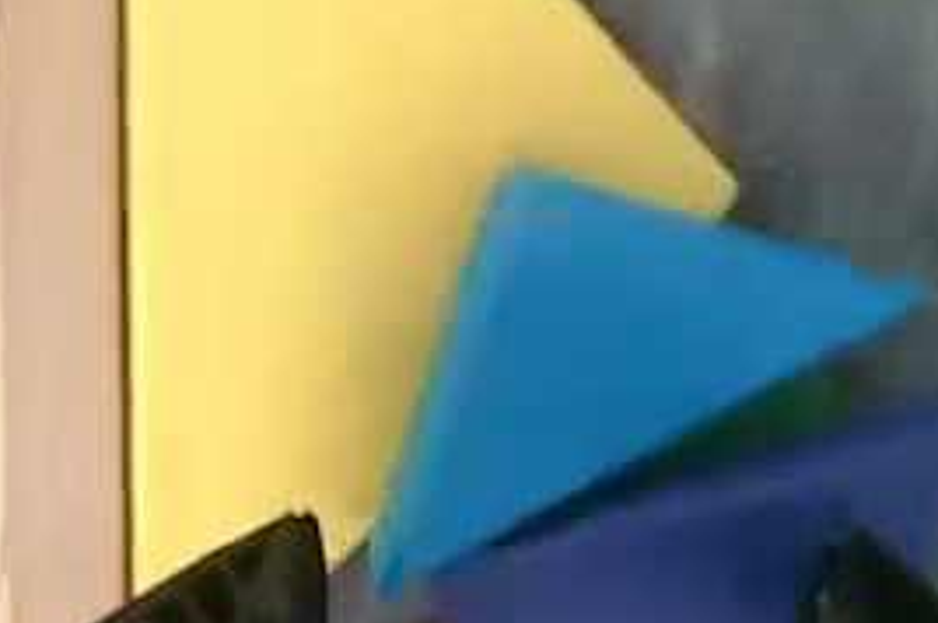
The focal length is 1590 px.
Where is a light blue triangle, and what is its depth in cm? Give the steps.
Position in the image: (610, 355)
Opposite edges: (510, 175), (656, 454)
Span in the image = √((656 - 510)² + (454 - 175)²) = 315 px
True span ≈ 2.6 cm
Depth = focal length · true span / span in the image = 1590 · 2.6 / 315 = 13.1 cm
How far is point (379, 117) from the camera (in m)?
0.133
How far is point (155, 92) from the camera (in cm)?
13.3
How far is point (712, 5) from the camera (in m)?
0.135
